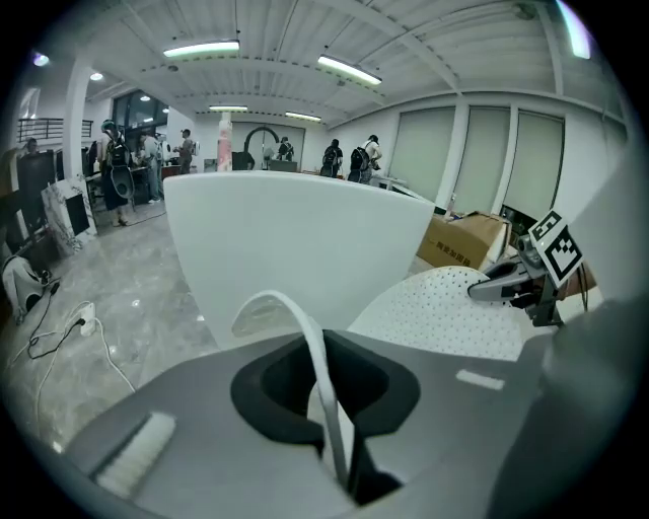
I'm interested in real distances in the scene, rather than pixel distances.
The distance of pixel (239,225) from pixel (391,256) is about 42.6 cm.
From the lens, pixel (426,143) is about 238.9 cm away.
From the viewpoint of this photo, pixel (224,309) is 36.4 cm away.
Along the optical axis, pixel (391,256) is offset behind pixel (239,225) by 17.7 cm.
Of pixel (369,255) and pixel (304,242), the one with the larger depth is pixel (369,255).
